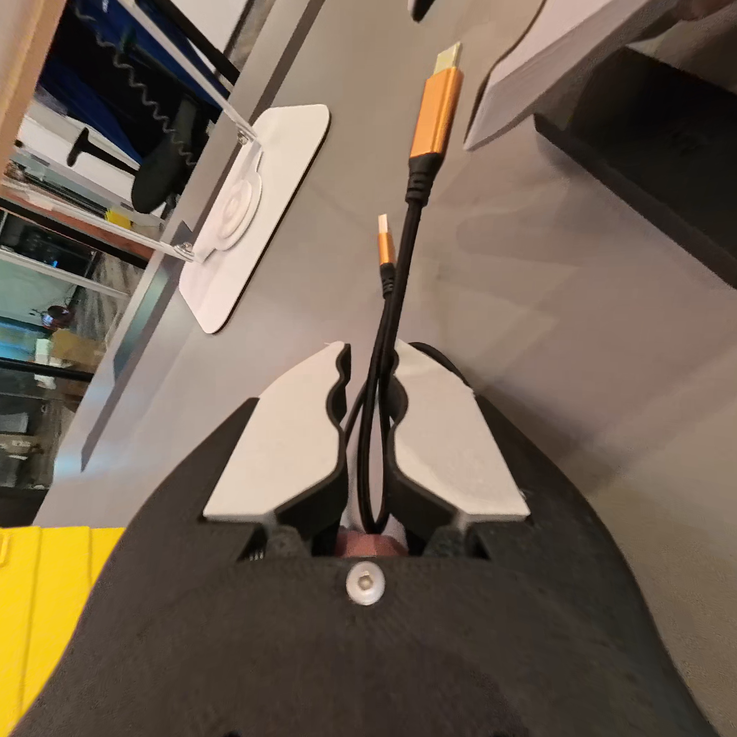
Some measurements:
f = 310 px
checking depth order, pixel (79, 344) or pixel (311, 304) nearer the camera?
Answer:
Pixel (311, 304).
Pixel (261, 238) is how far from the camera (mm)?
Answer:
About 272 mm.
Which is closest to the camera between pixel (270, 632) and pixel (418, 142)?
Answer:
Pixel (270, 632).
What's the depth of pixel (114, 216) in this frame (mm)?
Answer:
About 3818 mm.
i need the depth for pixel (253, 266)
(in mm)
Answer:
About 271 mm.
Work out how far pixel (270, 632) is from pixel (114, 216). (in mm)
Answer:
About 5257 mm.
